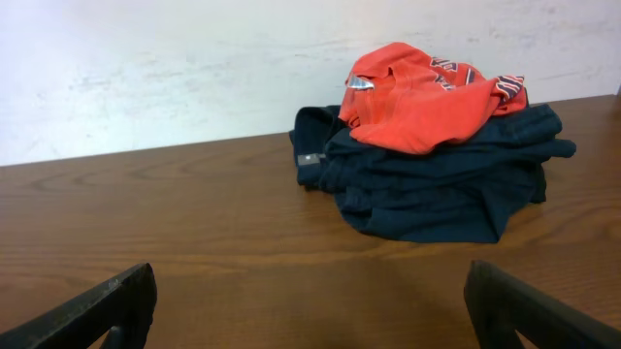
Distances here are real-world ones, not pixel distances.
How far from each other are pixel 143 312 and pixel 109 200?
1.559 feet

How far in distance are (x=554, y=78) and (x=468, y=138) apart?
0.392m

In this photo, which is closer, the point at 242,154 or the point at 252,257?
the point at 252,257

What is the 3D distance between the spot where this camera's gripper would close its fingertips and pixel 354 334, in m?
0.188

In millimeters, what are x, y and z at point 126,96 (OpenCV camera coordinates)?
(-341, -145, 589)

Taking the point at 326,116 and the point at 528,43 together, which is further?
the point at 528,43

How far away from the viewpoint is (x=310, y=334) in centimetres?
25.7

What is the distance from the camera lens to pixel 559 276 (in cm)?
27.1

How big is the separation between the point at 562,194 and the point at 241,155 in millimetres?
462

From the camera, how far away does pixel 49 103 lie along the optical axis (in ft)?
1.962

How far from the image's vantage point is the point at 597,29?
524mm

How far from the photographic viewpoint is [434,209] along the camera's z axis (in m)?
0.339

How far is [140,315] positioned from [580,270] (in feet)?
1.130

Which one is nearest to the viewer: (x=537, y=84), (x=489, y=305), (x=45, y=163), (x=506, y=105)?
(x=489, y=305)

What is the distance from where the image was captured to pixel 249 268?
0.329m

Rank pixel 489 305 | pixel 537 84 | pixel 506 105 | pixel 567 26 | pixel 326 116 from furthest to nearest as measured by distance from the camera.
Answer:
pixel 537 84
pixel 567 26
pixel 326 116
pixel 506 105
pixel 489 305

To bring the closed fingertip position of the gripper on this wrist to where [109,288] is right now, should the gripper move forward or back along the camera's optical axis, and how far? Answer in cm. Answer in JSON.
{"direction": "back", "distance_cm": 1.8}

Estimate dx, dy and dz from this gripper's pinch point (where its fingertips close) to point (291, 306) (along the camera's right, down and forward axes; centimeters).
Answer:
(-1.4, 8.5, 18.7)

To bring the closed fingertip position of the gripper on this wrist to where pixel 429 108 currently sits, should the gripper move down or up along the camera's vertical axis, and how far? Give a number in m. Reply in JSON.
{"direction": "up", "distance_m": 0.104}

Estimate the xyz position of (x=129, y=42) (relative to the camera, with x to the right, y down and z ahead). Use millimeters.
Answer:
(-308, -227, 539)

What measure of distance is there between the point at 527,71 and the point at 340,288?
0.534 m

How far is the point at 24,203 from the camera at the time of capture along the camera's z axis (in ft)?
1.695

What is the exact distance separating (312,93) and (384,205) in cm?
31.0

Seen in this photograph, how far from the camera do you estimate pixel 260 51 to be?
1.788 feet

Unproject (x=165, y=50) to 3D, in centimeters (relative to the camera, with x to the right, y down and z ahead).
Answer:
(-24.8, -21.3, 54.6)

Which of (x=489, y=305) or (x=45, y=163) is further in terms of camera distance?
(x=45, y=163)

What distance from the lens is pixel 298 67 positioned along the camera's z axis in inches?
21.95
